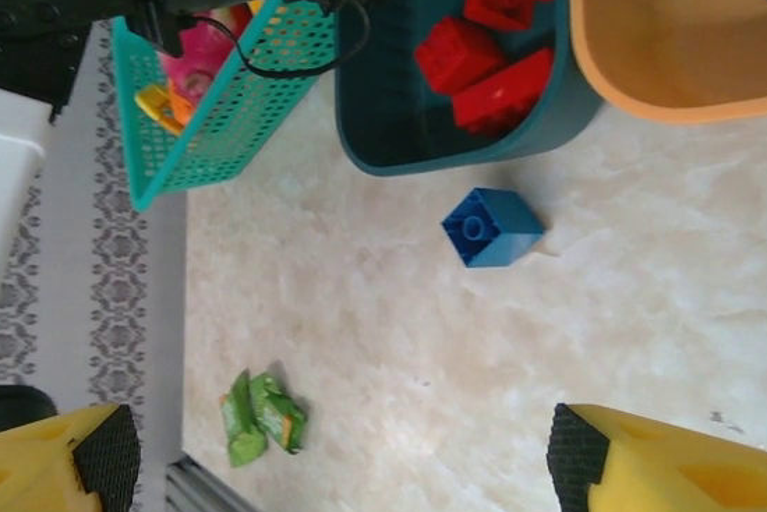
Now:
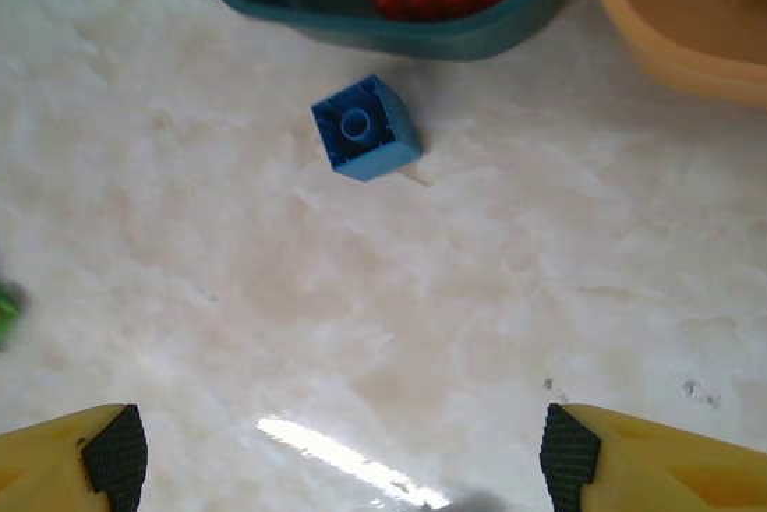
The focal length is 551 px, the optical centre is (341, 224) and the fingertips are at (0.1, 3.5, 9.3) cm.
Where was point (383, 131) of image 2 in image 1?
[492, 228]
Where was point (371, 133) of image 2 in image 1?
[485, 231]
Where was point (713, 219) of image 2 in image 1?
out of view
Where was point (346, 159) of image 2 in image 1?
[473, 256]
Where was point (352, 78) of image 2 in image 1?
[464, 193]
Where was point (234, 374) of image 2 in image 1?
[455, 444]
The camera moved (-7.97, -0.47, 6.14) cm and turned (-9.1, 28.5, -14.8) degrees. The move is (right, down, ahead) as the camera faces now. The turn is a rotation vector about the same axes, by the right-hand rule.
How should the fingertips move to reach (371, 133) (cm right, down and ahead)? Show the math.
In image 1: (485, 231)
Lens distortion: small
Corrected for the turn = (485, 231) rotated by (9.1, -28.5, 14.8) degrees = (213, 143)
Disparity in x = 213 - 371 = -158 px
Pixels from centre = 213 - 341 = -128 px
Depth = (focal length · move right - pixels from centre · move ahead) / disparity = (551 · (-7.97) - (-128) · 6.14) / (-158) = (-4391.47 - (-785.92)) / (-158) = -3605.55 / (-158) = 22.8 cm
Right of the camera = (x - centre x) · depth / focal length = (371 - 341) · 22.8 / 551 = 1.2 cm
Down from the camera = (y - centre y) · depth / focal length = (133 - 224) · 22.8 / 551 = -3.8 cm
From the fingertips = (right, down, depth) - fingertips = (1.2, -3.8, 22.8) - (0.1, 3.5, 9.3) = (1.1, -7.3, 13.5) cm
If I closed now, would that point be between the fingertips? no
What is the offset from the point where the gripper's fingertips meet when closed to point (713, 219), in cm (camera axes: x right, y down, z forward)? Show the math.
In image 1: out of view, so can't triangulate
Depth ≈ 21.4 cm
Right of the camera ≈ 14.6 cm
Down from the camera ≈ -0.2 cm
From the fingertips = (right, down, depth) - fingertips = (14.6, -0.2, 21.4) - (0.1, 3.5, 9.3) = (14.5, -3.7, 12.1) cm
If I closed now, would that point be between the fingertips? no
